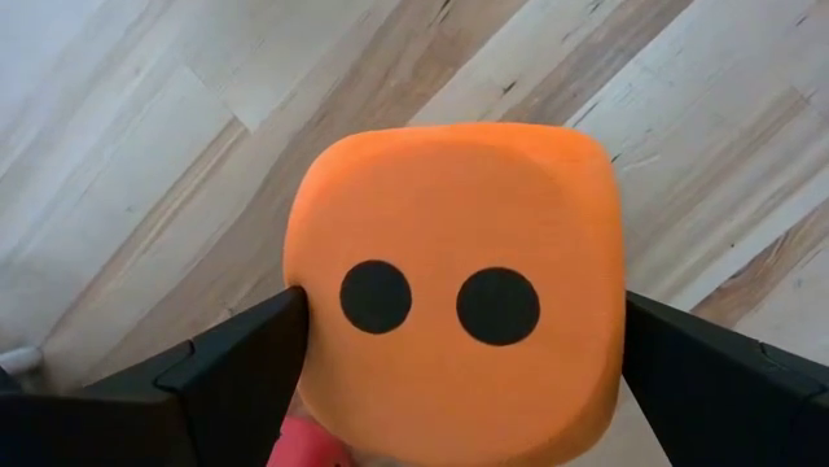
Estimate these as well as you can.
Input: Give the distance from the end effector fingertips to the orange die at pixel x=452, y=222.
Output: It's 2.9 cm.
